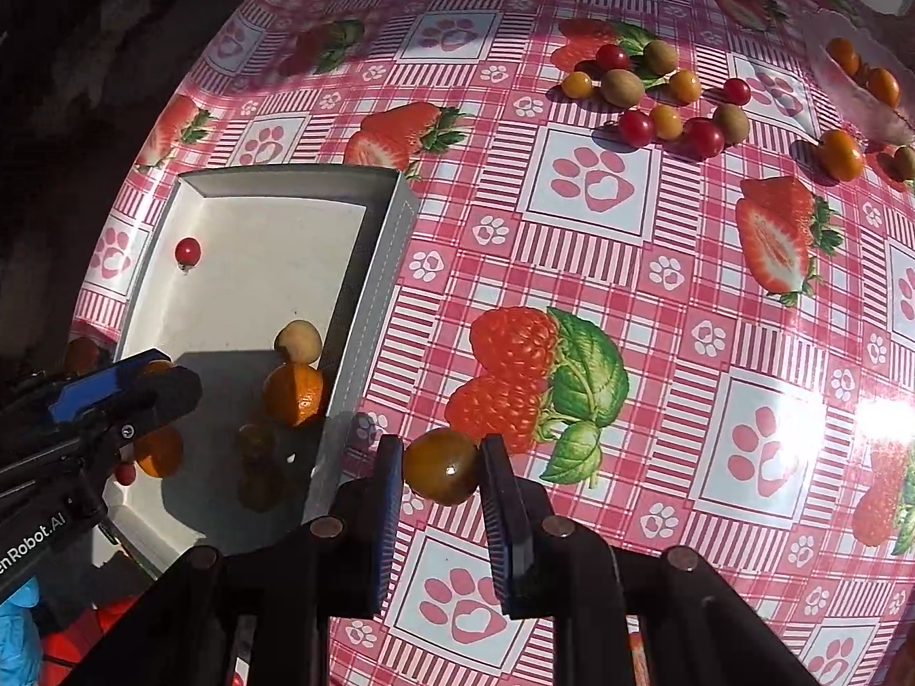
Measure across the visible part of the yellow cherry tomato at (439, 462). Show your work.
True size ≈ 2.3 cm
Edges: (439, 428), (441, 505)
Apparent size = √((441 - 439)² + (505 - 428)²) = 77 px
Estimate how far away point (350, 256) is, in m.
0.250
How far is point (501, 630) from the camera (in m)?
0.183
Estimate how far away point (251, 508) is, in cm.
21.3
